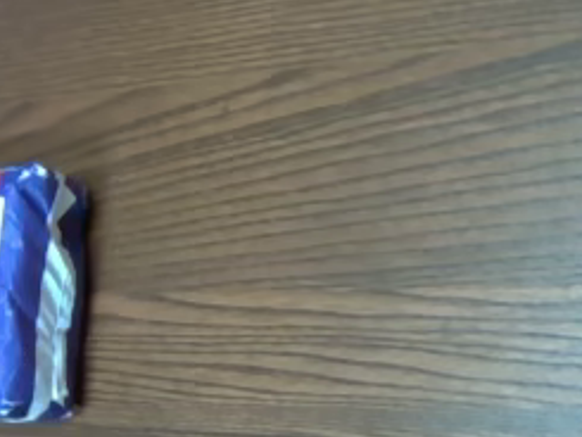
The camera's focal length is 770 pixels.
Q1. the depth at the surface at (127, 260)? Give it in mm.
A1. 452 mm.

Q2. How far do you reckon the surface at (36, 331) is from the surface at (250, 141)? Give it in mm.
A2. 148 mm.

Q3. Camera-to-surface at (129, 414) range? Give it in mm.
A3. 429 mm.

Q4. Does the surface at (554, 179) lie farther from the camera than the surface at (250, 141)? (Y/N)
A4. N.

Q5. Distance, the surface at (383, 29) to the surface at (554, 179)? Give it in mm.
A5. 123 mm.

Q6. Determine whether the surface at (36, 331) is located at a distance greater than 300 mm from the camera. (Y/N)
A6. Y.

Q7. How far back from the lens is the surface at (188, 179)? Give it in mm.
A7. 445 mm.

